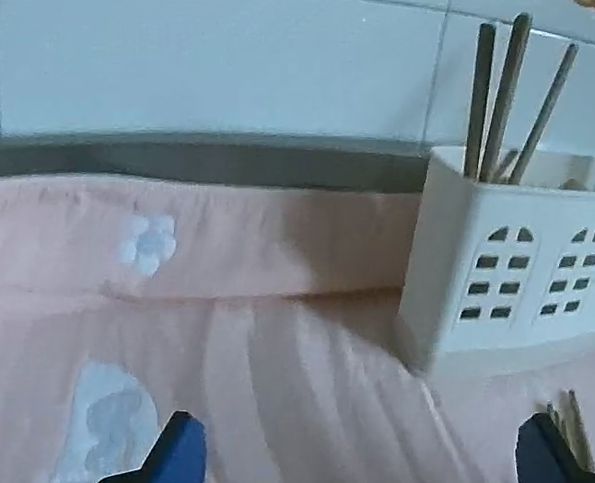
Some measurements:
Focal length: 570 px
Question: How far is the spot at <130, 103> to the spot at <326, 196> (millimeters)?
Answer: 160 millimeters

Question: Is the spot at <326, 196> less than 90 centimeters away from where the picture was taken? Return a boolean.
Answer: true

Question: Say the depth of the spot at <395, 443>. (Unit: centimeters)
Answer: 31.2 centimeters

